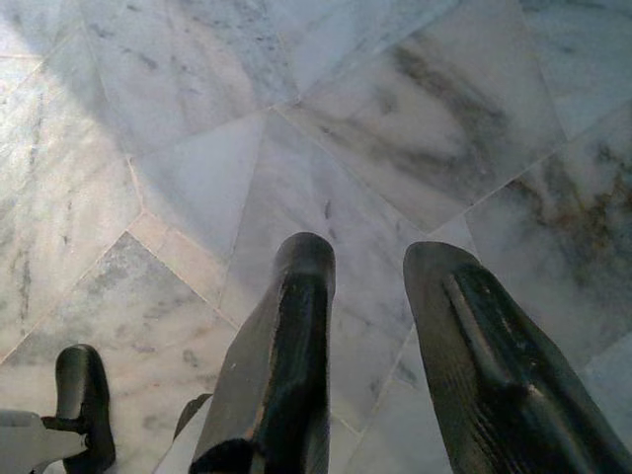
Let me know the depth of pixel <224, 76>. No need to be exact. About 27 in.
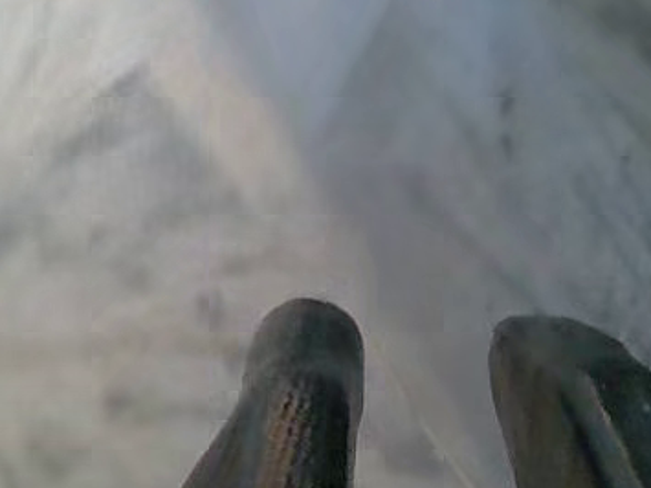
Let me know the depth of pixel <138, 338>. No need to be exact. About 25 in.
